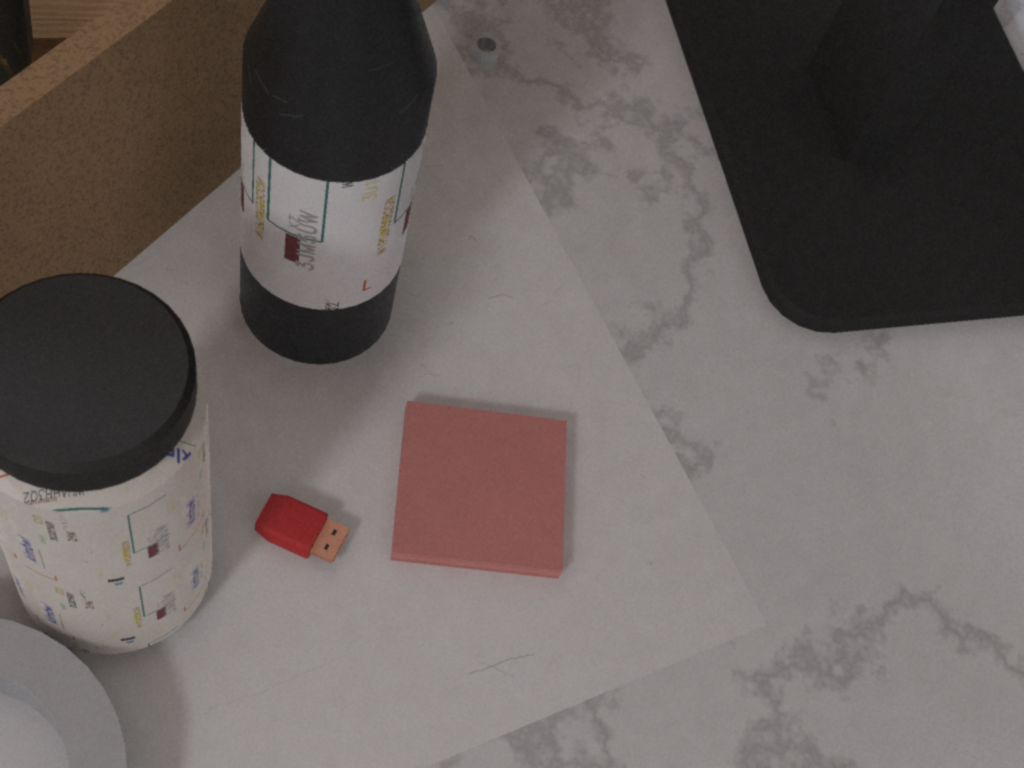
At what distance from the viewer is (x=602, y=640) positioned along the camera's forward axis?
49.1 cm

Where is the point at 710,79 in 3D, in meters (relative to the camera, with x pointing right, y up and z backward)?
(0.091, 0.139, -0.623)

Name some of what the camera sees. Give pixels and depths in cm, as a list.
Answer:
- tile (481,491): 50.3 cm
- jar (102,462): 33.9 cm

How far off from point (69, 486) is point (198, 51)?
19.6cm

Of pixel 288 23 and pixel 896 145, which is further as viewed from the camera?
pixel 896 145

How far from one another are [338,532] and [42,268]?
0.140 metres

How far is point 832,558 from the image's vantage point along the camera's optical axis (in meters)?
0.525

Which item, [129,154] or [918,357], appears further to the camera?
[918,357]

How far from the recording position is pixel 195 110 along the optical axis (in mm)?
502

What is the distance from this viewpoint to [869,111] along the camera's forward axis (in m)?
0.587

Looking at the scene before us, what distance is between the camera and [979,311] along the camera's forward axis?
586mm

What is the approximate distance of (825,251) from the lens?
1.920 ft

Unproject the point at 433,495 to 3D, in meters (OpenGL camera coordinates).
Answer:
(-0.029, -0.041, -0.499)

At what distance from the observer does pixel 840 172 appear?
60.9 centimetres

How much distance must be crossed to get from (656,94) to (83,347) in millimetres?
348

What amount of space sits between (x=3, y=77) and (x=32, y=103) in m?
0.090

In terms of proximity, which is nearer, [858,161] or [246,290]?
[246,290]

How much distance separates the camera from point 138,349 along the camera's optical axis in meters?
0.355
